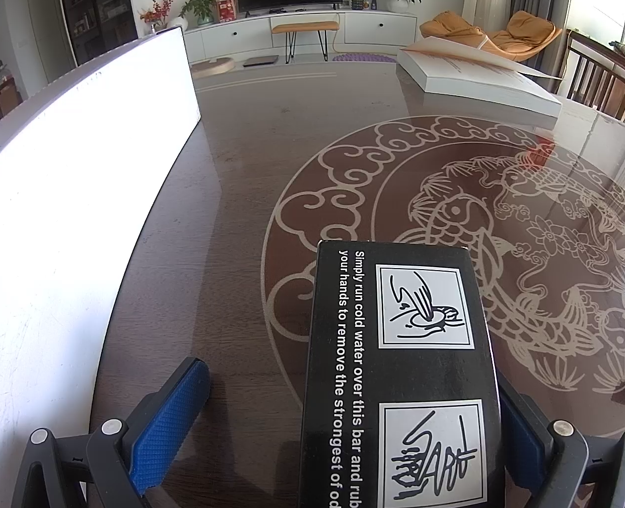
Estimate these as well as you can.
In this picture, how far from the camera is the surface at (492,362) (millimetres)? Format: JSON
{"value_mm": 76}
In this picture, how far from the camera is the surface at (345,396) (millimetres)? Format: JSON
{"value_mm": 74}
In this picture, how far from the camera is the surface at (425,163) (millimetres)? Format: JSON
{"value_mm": 198}
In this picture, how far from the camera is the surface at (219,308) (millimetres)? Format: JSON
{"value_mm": 135}
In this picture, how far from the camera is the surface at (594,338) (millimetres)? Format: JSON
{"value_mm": 105}
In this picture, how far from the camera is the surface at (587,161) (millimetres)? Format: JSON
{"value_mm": 216}
